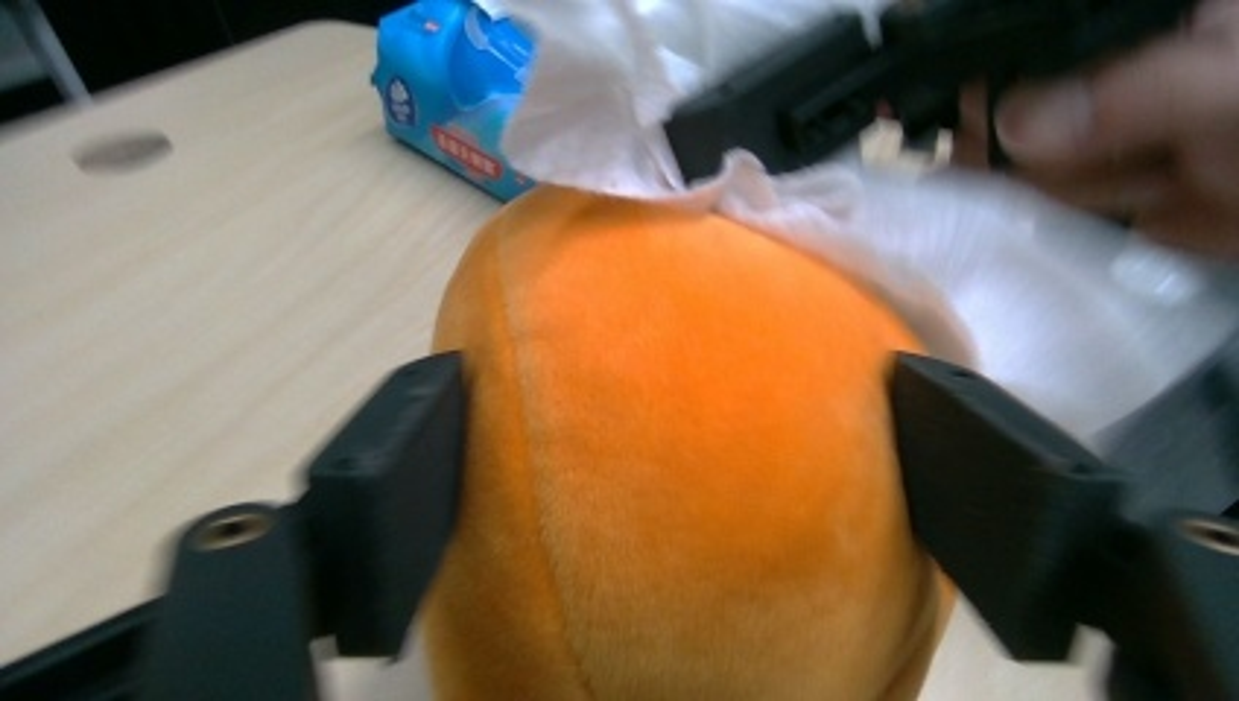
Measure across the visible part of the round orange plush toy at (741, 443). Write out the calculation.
Physical size: about 6.0 cm
Opposite edges: (469, 443), (892, 443)
Size in pixels = 892 - 469 = 423 px
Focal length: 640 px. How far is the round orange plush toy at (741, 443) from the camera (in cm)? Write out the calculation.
Distance = focal length * physical size / size in pixels = 640 * 6.0 / 423 = 9.1 cm
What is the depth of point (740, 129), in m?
0.114
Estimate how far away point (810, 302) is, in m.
0.113
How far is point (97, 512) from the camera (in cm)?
19.9
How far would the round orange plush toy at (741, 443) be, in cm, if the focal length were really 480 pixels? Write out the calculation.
Distance = focal length * physical size / size in pixels = 480 * 6.0 / 423 = 6.8 cm
